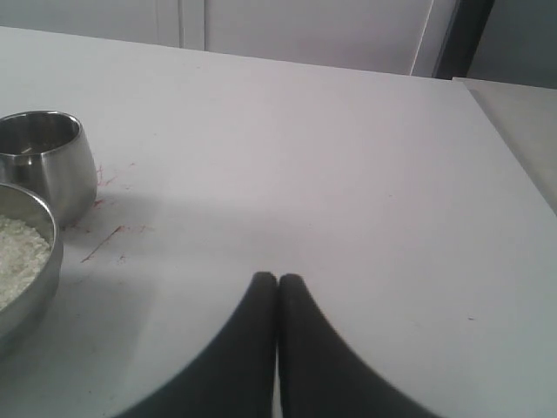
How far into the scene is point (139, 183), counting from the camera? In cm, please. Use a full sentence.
Along the camera's viewing axis, point (139, 183) is 42.9 centimeters out.
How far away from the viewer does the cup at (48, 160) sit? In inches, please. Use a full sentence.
Relative to the camera, the cup at (48, 160) sits at a depth of 12.7 inches.
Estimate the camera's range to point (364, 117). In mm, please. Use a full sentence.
The depth of point (364, 117) is 603 millimeters.
